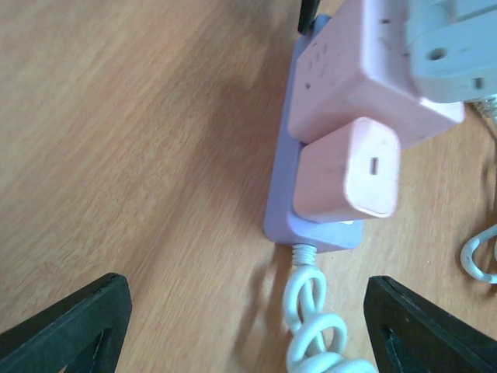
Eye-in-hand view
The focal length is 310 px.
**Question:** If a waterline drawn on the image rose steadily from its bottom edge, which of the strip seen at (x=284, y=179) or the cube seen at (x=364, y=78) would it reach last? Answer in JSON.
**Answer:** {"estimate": "the cube"}

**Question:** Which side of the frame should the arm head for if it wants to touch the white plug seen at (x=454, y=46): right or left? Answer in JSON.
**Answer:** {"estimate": "right"}

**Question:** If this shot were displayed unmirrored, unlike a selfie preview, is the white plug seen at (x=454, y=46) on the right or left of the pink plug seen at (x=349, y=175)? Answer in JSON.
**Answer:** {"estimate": "right"}

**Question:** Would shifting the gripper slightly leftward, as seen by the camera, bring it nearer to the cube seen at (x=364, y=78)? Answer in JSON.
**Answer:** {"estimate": "no"}

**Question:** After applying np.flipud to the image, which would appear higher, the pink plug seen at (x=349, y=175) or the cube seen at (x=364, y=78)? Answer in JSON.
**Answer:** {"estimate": "the pink plug"}

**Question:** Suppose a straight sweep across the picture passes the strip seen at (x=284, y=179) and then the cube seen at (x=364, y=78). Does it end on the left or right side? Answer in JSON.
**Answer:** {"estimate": "right"}

